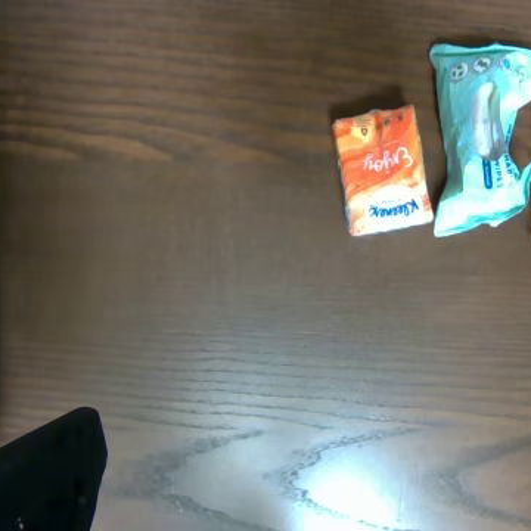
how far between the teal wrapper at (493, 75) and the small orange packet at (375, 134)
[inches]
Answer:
About 3.1 in.
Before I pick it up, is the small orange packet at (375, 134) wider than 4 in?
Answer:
Nope.
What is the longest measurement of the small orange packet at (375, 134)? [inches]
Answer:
About 2.9 in.
